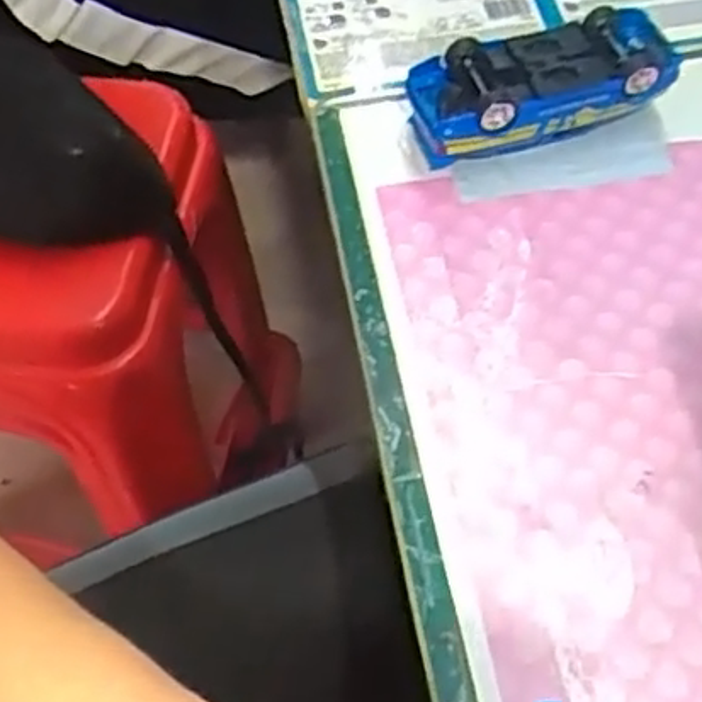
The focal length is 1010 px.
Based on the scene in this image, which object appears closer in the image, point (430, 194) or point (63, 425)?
point (430, 194)

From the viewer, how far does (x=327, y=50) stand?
579mm

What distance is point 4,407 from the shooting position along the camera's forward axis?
769 mm

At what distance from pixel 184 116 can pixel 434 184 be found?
1.326 ft

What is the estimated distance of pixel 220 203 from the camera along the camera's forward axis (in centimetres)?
96.1

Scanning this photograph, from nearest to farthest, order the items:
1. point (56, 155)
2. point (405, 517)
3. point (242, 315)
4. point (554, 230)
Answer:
1. point (405, 517)
2. point (554, 230)
3. point (56, 155)
4. point (242, 315)

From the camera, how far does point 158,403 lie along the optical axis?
2.471 ft

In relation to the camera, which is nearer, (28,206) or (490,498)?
(490,498)

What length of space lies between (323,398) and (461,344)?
2.541 feet

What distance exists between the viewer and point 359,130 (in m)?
0.535

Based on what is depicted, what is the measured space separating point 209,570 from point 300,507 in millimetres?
57

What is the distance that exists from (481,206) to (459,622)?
0.724 feet

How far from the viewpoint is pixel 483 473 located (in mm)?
417

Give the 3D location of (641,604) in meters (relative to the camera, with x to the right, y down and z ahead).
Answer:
(0.109, 0.095, 0.381)

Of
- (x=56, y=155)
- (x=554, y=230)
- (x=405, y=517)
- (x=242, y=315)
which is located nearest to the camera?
(x=405, y=517)

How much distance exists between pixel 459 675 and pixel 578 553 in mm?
68

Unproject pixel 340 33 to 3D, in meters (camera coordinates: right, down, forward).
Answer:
(-0.006, -0.186, 0.586)

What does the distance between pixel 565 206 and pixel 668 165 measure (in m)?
0.062

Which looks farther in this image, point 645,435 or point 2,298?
point 2,298

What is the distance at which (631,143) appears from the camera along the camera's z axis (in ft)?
1.759

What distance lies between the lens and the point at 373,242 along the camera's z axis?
1.606 ft

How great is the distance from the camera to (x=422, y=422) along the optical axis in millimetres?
431

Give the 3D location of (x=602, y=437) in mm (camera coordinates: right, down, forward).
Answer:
(106, 37, 430)
